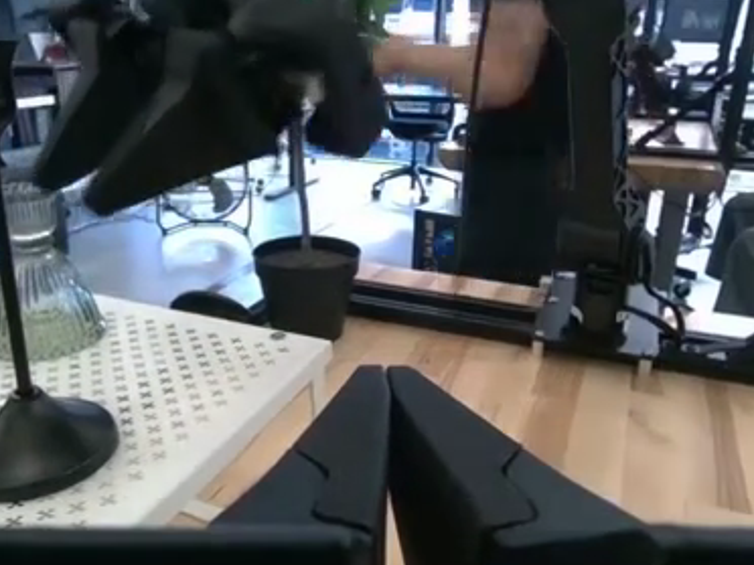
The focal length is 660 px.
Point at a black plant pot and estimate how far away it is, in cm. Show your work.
Pixel: (309, 278)
Endpoints: (255, 273), (348, 292)
Apparent size = √((348 − 255)² + (292 − 273)²) = 95 px
Physical size ≈ 10.9 cm
Distance from the camera = focal length × physical size ÷ apparent size = 660 × 10.9 ÷ 95 = 75.7 cm
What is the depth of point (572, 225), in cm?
68.4
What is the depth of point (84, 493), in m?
0.271
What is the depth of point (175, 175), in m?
0.274
